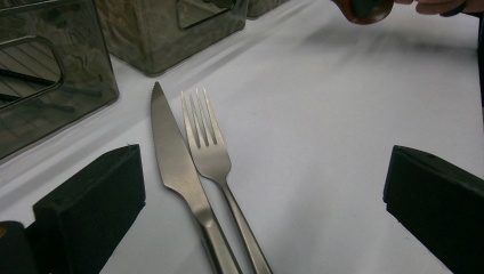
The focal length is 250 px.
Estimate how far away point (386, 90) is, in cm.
24.7
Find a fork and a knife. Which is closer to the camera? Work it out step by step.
Fork: at (206, 144), depth ≈ 17.8 cm
Knife: at (178, 174), depth ≈ 15.2 cm
Depths: 15.2 < 17.8
Closer: knife
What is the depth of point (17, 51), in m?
0.218
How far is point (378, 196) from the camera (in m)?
0.163
